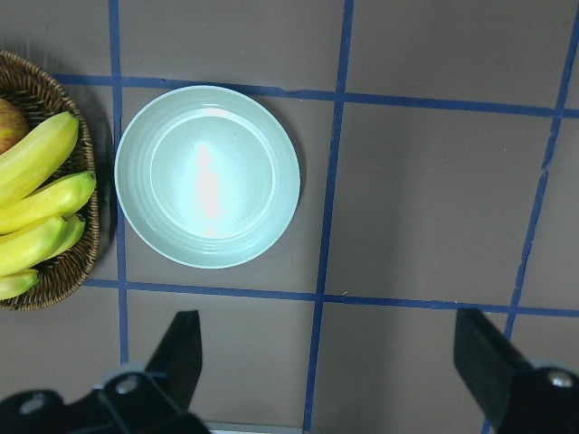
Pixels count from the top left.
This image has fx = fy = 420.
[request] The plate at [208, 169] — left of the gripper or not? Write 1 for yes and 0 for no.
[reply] 1
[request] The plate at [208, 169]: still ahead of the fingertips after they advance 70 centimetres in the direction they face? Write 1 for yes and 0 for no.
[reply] 0
